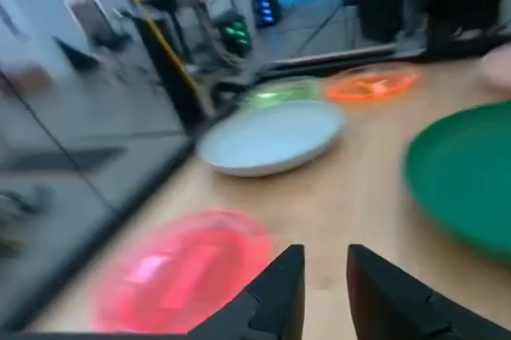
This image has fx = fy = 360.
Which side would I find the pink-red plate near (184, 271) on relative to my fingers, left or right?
left
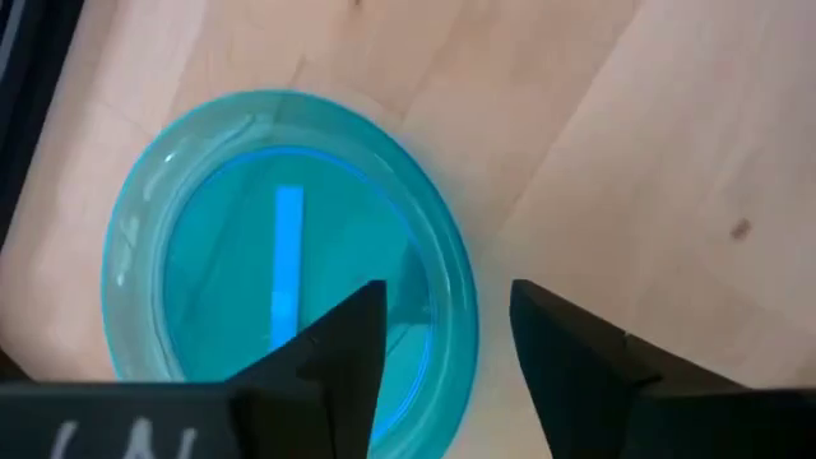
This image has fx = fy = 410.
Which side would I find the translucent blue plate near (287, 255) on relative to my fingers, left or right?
left
